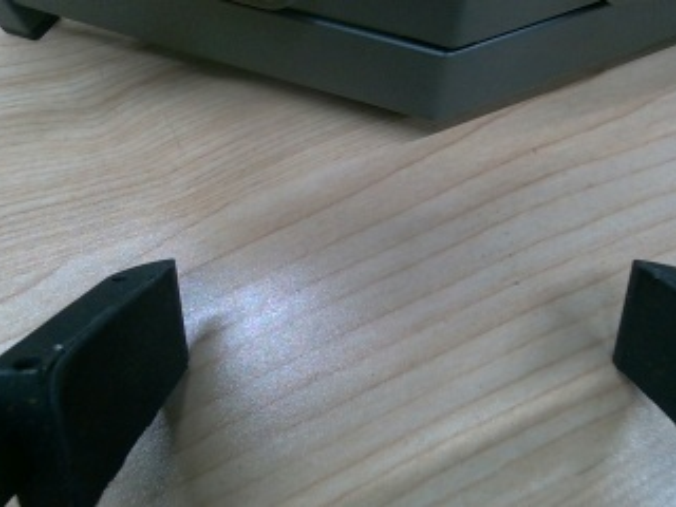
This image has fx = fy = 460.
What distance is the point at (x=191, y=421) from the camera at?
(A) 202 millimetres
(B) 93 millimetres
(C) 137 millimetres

B

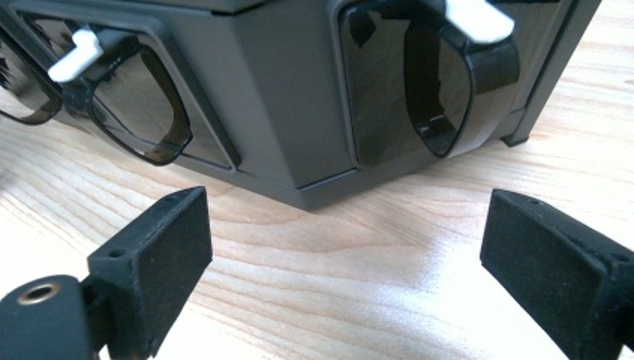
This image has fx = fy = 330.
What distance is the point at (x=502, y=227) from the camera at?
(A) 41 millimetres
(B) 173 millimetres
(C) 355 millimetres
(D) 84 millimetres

D

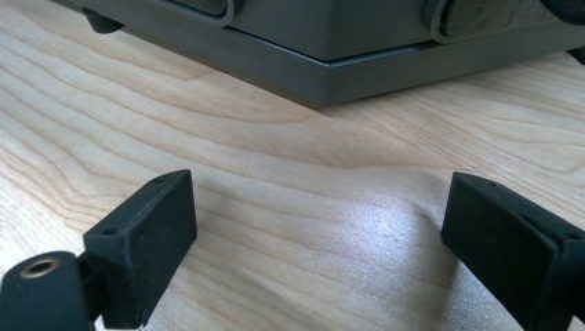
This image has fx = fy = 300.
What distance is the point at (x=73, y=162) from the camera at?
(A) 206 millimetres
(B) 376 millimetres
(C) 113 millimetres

C

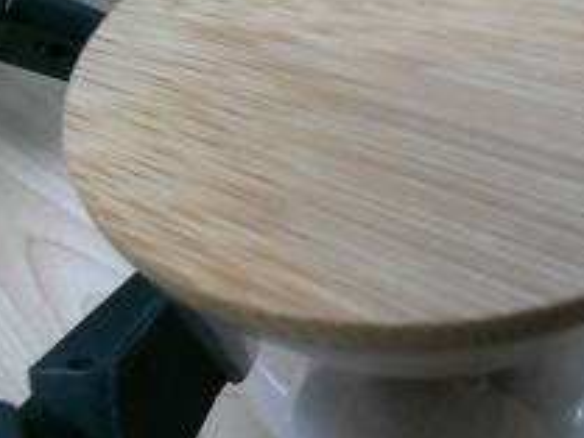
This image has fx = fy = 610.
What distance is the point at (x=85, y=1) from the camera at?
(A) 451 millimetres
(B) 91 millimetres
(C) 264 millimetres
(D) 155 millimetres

C

